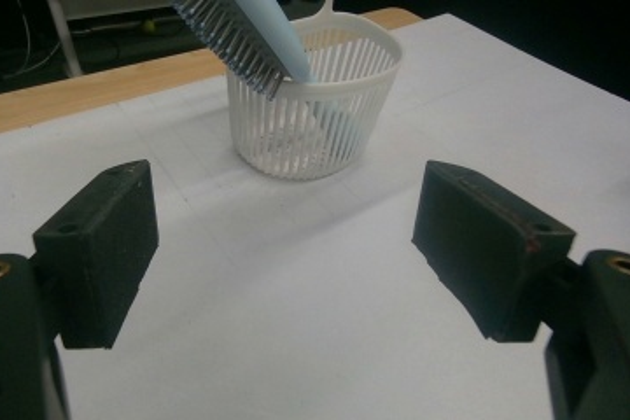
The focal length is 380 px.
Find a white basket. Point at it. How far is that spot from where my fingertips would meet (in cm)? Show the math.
Where the fingertips would meet: at (284, 193), depth ≈ 10.8 cm
White basket: at (301, 132), depth ≈ 27.7 cm
Ahead = object depth - fingertip depth = 27.7 - 10.8 = 16.9 cm
Right of the fingertips ≈ 2.0 cm
Down from the fingertips ≈ -5.2 cm
Straight-line distance = √(ahead² + right² + down²) = √(16.9² + 2.0² + (-5.2)²) = 17.8 cm
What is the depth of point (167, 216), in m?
0.28
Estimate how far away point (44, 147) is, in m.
0.32
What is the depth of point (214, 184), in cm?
31.0
